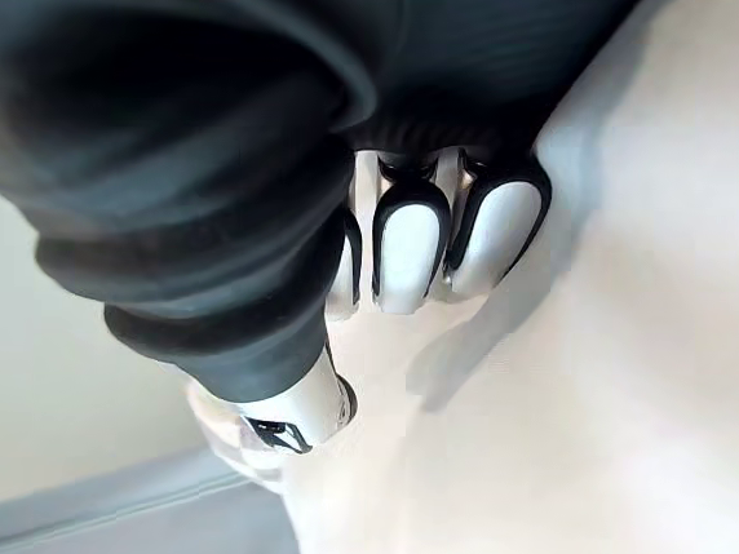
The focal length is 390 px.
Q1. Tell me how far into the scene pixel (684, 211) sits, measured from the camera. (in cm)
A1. The camera is 8.2 cm from pixel (684, 211).

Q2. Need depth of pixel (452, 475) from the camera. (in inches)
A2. I'd estimate 5.5 in.

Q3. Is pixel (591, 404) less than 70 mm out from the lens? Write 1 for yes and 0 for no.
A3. 0

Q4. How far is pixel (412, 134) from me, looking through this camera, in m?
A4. About 0.065 m.

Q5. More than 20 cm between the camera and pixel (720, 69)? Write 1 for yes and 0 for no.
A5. 0

